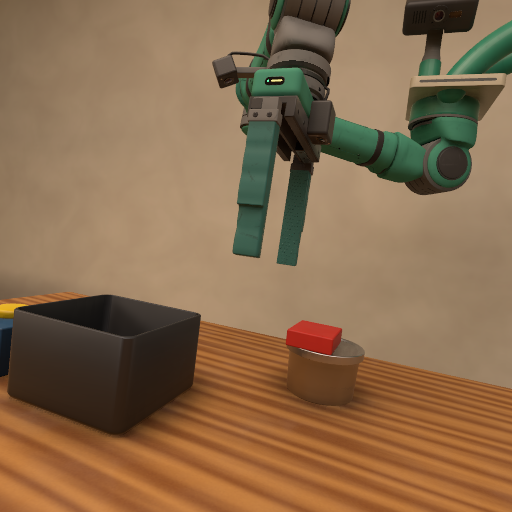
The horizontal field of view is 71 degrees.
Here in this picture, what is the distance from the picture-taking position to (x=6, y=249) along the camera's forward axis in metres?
2.251

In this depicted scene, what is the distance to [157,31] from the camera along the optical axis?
1.860 metres

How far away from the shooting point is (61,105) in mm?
2087

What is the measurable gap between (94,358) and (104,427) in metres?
0.054

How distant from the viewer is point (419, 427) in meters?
0.360

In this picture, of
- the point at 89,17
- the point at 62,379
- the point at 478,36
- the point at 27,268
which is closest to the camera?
the point at 62,379

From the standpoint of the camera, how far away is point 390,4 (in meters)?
1.476

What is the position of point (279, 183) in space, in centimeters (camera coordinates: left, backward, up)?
(-10.7, -164.3, 33.0)

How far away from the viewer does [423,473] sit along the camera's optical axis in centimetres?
28.4

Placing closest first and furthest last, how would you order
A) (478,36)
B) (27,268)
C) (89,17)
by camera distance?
(478,36) → (89,17) → (27,268)

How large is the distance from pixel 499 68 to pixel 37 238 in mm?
2319

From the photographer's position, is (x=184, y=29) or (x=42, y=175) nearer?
(x=184, y=29)

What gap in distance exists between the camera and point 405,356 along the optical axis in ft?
4.812

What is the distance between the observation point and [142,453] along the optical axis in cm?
26.6

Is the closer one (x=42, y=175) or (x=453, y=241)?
(x=453, y=241)

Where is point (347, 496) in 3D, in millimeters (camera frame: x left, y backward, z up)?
(-63, -247, -165)

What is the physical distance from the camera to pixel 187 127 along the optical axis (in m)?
1.804

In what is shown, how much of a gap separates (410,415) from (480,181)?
128.6 cm

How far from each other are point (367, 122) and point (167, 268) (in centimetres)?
116.2

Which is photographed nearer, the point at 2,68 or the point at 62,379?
the point at 62,379

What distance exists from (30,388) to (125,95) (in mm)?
1959

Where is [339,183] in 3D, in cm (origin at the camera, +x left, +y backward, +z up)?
(-35.9, -155.2, 31.2)
